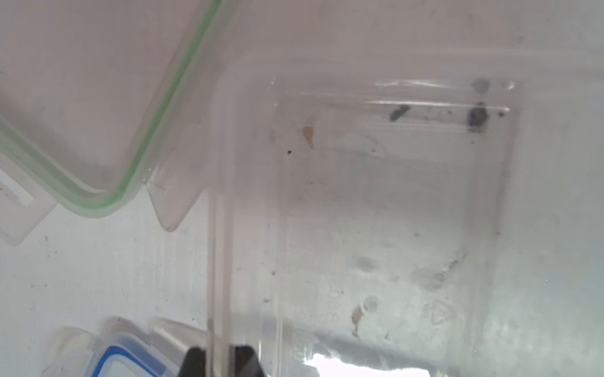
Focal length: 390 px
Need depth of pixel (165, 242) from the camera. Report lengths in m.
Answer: 0.15 m
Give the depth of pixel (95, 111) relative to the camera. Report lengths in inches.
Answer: 5 in
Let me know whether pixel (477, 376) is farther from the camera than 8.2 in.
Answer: no
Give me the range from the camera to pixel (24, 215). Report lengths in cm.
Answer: 15 cm
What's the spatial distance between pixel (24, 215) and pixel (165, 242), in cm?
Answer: 7 cm
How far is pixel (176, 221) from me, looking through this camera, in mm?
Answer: 144 mm
